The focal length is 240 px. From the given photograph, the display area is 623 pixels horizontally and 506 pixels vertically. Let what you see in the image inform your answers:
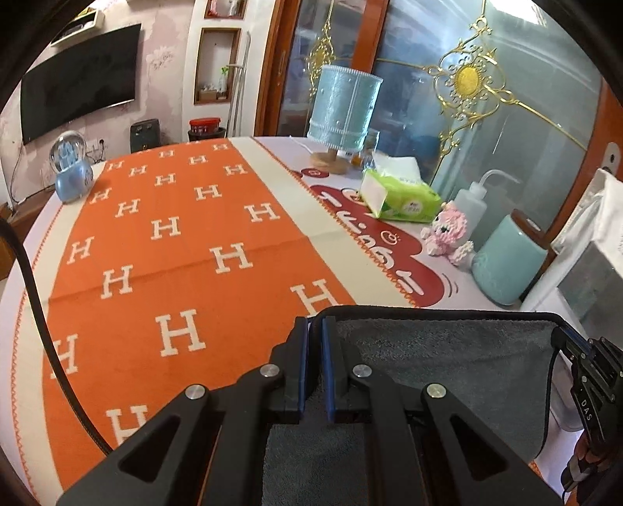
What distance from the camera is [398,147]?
1.895 feet

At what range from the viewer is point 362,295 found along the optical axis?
27.5 centimetres

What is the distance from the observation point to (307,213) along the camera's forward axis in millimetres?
381

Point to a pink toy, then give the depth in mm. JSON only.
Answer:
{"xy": [447, 233], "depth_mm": 339}

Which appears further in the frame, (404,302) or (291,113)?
(291,113)

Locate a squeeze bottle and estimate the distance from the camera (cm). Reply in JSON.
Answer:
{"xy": [473, 202], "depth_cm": 33.3}

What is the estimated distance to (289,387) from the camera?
0.070 metres

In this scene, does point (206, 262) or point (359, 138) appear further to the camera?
point (359, 138)

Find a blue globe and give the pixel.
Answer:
[70, 171]

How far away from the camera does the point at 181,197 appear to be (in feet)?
1.170

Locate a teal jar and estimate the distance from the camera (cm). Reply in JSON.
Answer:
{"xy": [510, 264], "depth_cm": 27.0}

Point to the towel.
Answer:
(447, 362)

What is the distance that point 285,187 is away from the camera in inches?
17.06

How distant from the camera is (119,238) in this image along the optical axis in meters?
0.264

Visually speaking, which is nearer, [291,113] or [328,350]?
[328,350]

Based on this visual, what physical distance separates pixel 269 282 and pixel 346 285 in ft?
0.298

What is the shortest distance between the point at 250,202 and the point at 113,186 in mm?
325

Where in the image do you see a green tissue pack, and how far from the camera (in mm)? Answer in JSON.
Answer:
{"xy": [401, 199], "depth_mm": 390}

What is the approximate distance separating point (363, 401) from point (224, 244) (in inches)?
10.71

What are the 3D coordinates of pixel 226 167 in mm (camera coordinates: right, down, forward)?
(-182, -210, 467)

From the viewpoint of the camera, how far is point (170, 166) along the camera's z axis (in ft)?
1.457

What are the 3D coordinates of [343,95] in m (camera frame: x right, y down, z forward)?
(0.066, -0.340, 0.395)

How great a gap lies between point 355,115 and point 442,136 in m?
0.218
